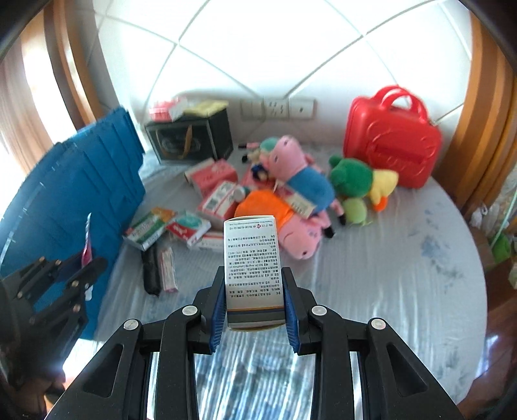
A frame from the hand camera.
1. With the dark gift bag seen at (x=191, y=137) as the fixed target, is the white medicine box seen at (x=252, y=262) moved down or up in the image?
up
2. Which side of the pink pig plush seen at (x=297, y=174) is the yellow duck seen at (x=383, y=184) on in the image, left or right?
right
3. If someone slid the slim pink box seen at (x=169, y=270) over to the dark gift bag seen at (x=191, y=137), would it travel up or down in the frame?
up
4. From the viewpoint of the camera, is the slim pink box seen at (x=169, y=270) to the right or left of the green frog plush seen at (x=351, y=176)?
left
